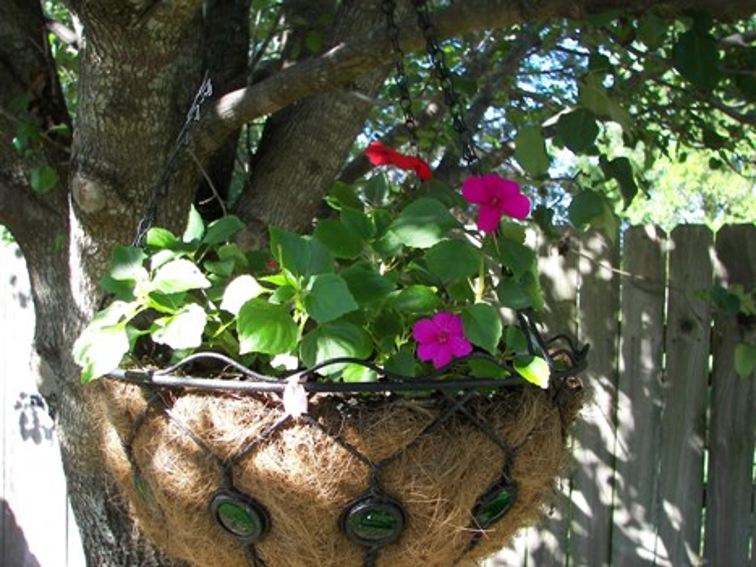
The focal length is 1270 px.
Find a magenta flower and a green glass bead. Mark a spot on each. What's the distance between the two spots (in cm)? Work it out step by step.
Magenta flower: at (496, 200), depth: about 95.5 cm
Green glass bead: at (373, 520), depth: about 94.2 cm
Difference across the image: about 25.6 cm
Depth difference = 95.5 - 94.2 = 1.3 cm
Total distance = sqrt(difference across the image^2 + depth difference^2) = sqrt(25.6^2 + 1.3^2) = 25.6 cm
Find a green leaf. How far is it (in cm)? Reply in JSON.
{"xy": [423, 222], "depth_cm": 95.8}
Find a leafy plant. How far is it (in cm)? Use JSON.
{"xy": [334, 287], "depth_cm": 90.4}
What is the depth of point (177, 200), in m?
1.37
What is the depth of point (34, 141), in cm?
140.0
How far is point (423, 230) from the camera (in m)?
0.95
